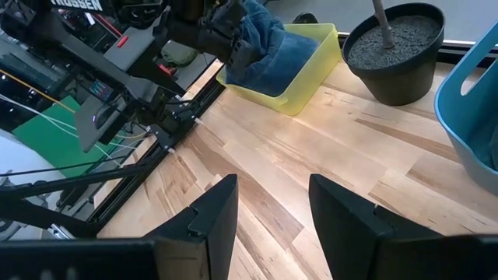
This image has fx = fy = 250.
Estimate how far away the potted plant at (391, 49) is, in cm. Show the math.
Real span ~ 12.1 cm
Edge pixels: (347, 38), (435, 61)
Span in the image = sqrt((435 - 347)**2 + (61 - 38)**2) = 91 px
Depth = focal length * real span / span in the image = 250 * 12.1 / 91 = 33.2 cm
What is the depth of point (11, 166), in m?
2.823
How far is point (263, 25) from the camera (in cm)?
50.1
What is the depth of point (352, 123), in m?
0.406
